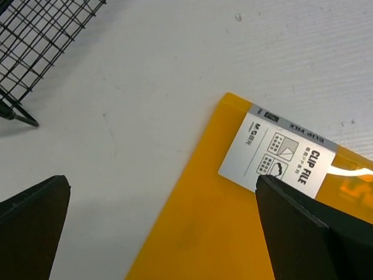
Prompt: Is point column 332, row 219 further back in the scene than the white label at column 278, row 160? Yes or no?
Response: No.

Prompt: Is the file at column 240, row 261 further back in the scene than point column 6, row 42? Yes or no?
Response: No.

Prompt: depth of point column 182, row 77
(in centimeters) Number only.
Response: 28.4

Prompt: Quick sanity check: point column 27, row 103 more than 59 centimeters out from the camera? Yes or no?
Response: No.

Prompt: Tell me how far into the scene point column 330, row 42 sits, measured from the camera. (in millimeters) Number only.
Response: 274

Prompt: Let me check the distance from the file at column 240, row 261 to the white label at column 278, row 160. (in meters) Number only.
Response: 0.081

